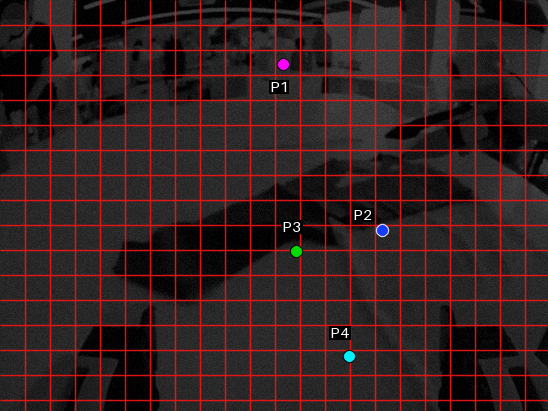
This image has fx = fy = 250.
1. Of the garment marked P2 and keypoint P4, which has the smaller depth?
Keypoint P4.
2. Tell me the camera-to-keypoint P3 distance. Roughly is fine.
About 0.28 meters.
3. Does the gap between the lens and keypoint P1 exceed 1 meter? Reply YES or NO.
YES.
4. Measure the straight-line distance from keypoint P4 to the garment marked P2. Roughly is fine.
About 0.18 meters.
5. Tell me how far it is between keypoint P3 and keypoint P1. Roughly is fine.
About 2.48 meters.
